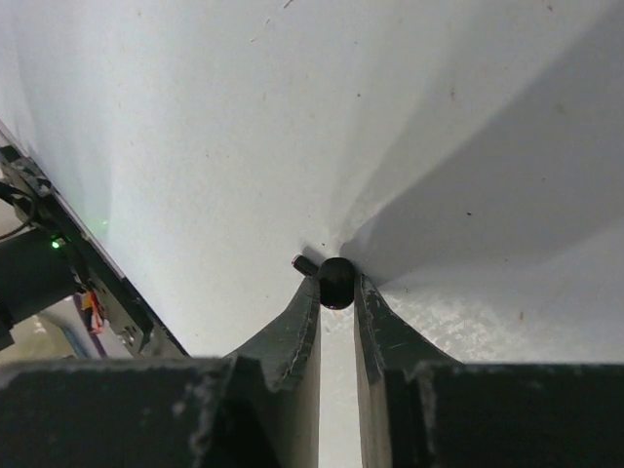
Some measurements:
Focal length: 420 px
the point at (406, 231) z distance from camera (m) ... 0.126
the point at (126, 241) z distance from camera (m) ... 0.292
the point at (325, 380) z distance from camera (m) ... 0.201
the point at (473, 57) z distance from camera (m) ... 0.090
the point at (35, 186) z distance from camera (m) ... 0.337
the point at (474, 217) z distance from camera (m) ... 0.108
